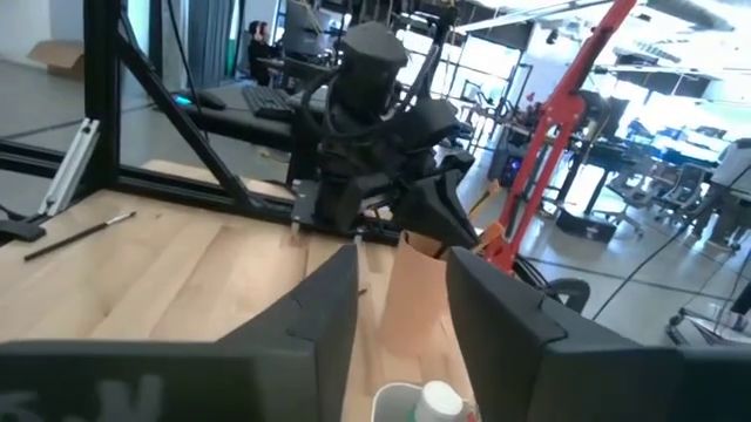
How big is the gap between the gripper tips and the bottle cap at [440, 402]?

around 168 millimetres

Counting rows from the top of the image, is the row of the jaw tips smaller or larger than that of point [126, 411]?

smaller

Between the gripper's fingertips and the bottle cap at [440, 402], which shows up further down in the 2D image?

the bottle cap at [440, 402]

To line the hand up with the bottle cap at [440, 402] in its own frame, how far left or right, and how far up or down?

32 millimetres right / 141 millimetres down

